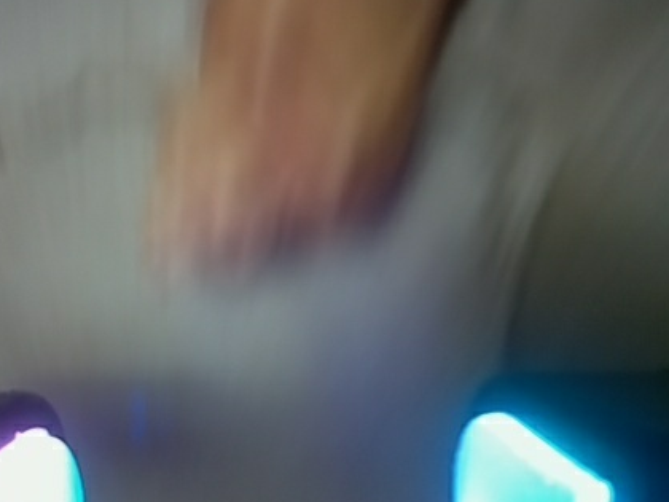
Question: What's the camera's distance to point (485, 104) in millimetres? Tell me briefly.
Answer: That's 83 mm.

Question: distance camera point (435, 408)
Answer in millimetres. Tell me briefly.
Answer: The camera is 93 mm from point (435, 408).

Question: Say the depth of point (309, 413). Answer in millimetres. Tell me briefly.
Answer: 94 mm.

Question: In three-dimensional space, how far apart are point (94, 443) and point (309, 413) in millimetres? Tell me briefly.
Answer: I'd say 42 mm.

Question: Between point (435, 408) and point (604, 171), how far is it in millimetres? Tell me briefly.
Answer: They're about 46 mm apart.

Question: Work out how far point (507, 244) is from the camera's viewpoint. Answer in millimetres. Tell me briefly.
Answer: Depth: 88 mm.

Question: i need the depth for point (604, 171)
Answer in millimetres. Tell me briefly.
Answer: The camera is 85 mm from point (604, 171).

